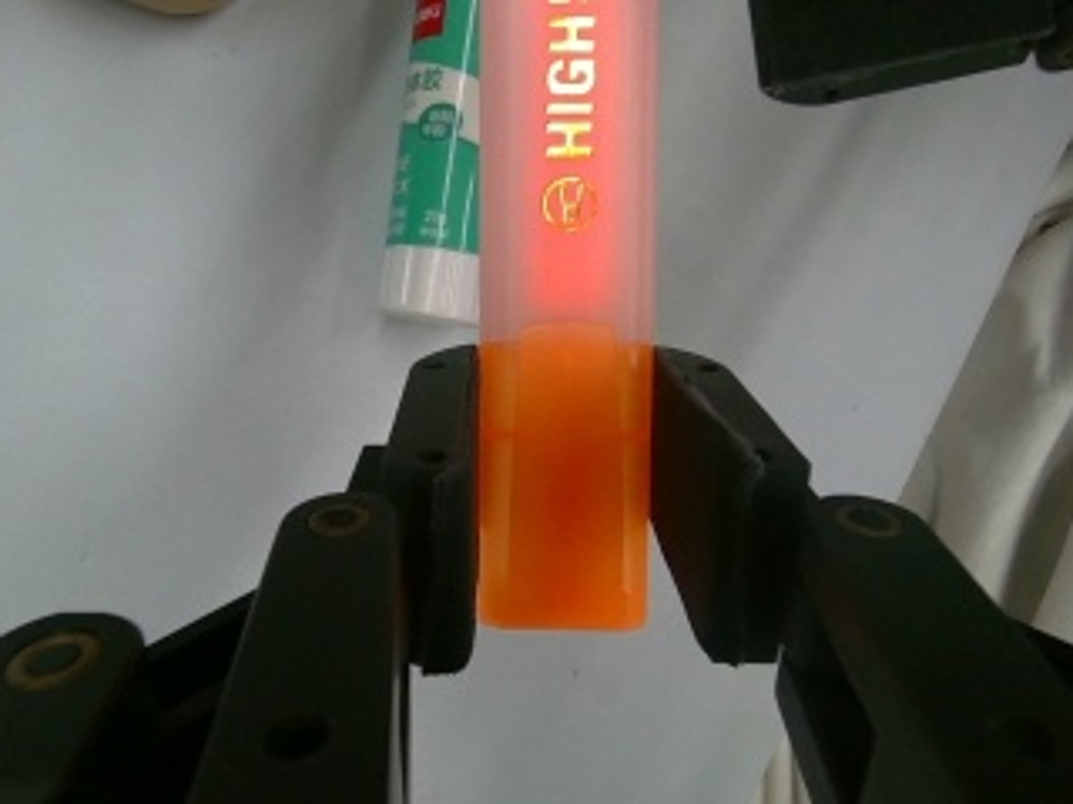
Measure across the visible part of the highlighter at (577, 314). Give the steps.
Real size: about 2.3 cm
Edge pixels: (484, 314), (652, 314)
Apparent size = 652 - 484 = 168 px
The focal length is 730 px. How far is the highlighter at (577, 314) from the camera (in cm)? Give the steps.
Distance from the camera = focal length * real size / apparent size = 730 * 2.3 / 168 = 10.0 cm
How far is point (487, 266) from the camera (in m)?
0.101
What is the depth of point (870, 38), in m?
0.113
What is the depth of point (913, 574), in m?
0.066
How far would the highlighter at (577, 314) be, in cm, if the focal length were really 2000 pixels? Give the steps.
Distance from the camera = focal length * real size / apparent size = 2000 * 2.3 / 168 = 27.4 cm
